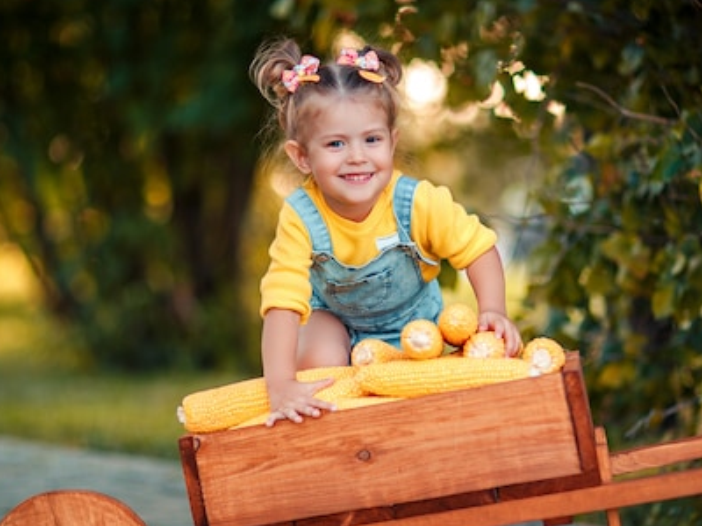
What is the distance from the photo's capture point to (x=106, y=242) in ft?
75.0

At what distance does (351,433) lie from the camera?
6183 mm

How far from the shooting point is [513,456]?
19.7ft

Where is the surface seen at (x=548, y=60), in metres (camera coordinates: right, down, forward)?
(0.74, -0.76, 9.64)

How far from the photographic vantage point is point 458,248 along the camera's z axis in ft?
23.3

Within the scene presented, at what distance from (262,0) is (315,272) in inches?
390

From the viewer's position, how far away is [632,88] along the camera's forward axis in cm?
913

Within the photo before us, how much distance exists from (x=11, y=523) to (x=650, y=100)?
10.7ft

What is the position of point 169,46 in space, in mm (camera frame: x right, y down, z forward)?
(-1345, -1605, 19075)

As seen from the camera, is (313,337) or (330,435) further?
(313,337)

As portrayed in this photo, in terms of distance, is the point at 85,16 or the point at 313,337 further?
the point at 85,16

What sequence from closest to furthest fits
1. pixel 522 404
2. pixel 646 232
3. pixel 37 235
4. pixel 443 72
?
pixel 522 404, pixel 646 232, pixel 443 72, pixel 37 235

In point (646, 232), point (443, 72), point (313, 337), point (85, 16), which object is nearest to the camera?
point (313, 337)

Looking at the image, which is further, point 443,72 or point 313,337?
point 443,72

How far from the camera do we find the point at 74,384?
2097 cm

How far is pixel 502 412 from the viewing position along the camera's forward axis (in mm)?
6002

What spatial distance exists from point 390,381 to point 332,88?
3.10 ft

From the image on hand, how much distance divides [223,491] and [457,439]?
2.24ft

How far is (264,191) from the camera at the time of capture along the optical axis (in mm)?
27916

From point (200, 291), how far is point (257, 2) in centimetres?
657

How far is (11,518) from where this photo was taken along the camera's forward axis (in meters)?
6.73

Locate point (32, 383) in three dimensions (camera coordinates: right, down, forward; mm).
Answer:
(-2624, 990, 21204)

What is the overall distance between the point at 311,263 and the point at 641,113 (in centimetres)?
247
